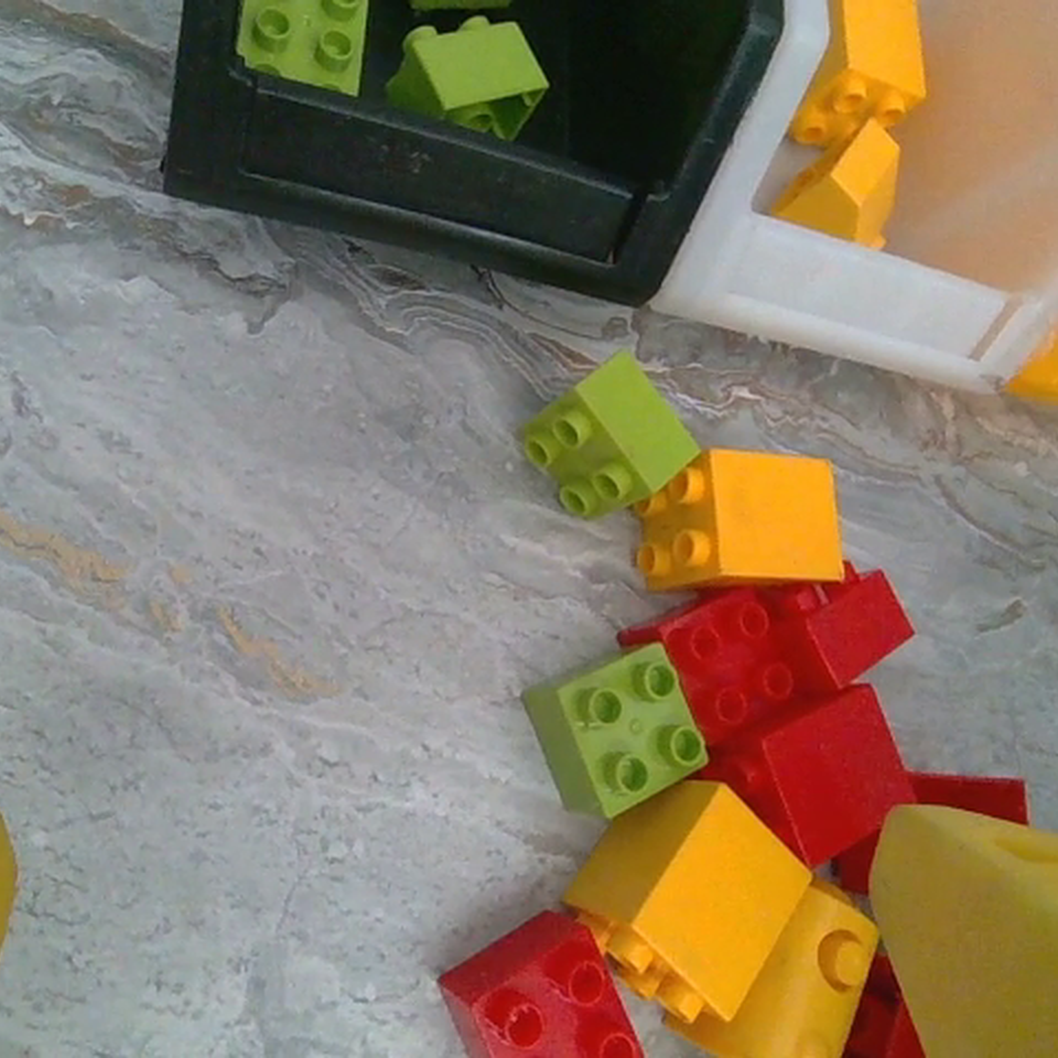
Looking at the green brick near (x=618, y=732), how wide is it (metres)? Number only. 0.036
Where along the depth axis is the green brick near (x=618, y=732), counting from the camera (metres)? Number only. 0.200
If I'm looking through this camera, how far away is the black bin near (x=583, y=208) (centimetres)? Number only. 20.1
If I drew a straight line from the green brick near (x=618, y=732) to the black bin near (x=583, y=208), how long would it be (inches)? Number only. 4.8
